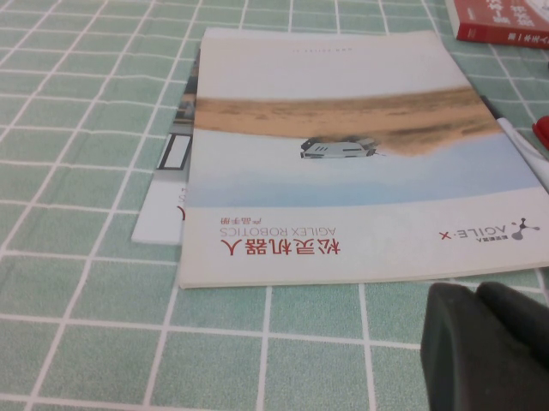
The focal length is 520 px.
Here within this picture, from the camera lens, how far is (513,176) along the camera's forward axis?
338mm

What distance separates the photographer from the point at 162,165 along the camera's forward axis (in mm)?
364

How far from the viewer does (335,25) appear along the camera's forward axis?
535 millimetres

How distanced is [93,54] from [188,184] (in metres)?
0.230

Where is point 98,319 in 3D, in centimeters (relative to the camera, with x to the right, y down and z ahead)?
(-9.1, 5.6, 27.0)

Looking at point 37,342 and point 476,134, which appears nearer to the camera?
point 37,342

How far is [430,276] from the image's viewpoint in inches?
11.08

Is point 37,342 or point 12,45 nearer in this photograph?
point 37,342

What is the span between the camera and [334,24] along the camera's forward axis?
53.7 centimetres

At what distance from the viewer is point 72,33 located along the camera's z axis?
0.527 m

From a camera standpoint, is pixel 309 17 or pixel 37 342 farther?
pixel 309 17

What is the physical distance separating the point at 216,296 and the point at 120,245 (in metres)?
0.072

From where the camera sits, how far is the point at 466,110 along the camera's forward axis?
1.324 feet

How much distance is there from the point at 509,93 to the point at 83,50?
1.263 ft

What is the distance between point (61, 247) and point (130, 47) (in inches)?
10.49

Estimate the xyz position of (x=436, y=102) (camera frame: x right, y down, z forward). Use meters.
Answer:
(0.126, -0.086, 0.414)

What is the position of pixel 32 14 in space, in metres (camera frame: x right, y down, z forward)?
(-0.262, -0.211, 0.564)

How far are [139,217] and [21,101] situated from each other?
0.191 meters

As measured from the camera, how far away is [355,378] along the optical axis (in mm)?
239

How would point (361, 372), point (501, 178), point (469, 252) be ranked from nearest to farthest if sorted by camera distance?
point (361, 372) → point (469, 252) → point (501, 178)

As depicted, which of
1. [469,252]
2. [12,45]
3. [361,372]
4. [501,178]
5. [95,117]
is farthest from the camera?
[12,45]

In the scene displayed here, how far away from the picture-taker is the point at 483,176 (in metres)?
0.340

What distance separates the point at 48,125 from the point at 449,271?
0.313 metres
